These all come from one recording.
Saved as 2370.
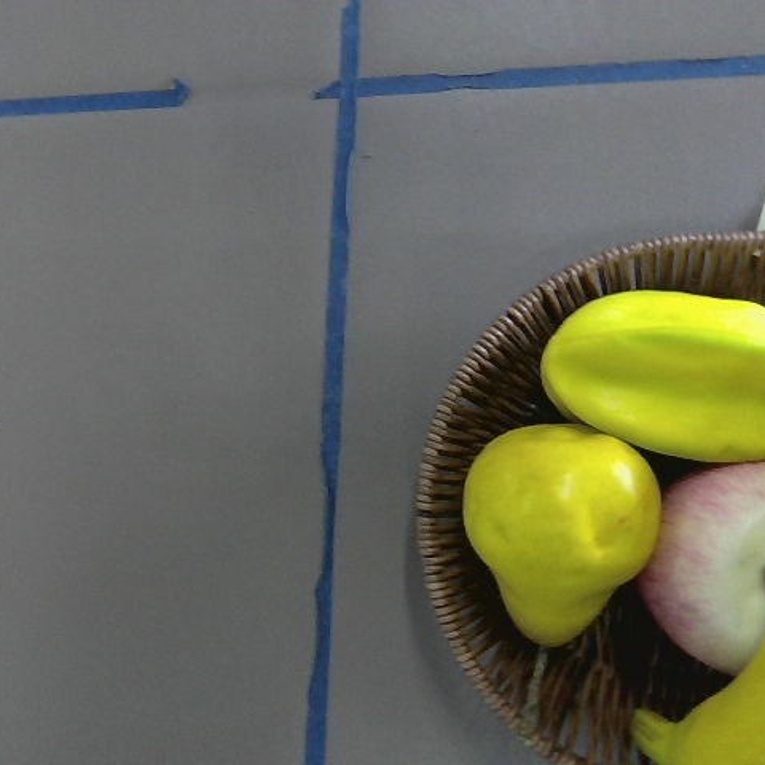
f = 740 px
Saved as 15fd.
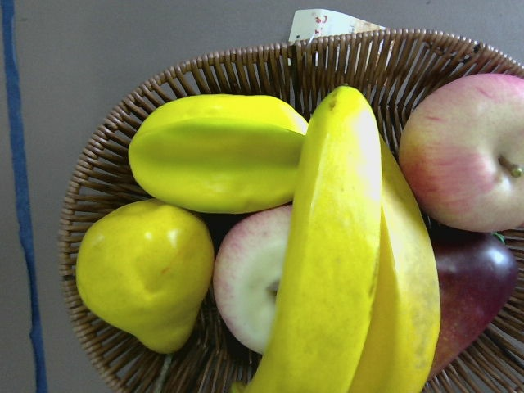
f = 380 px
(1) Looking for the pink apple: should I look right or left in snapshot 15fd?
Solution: right
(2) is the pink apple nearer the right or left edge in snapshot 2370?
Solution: right
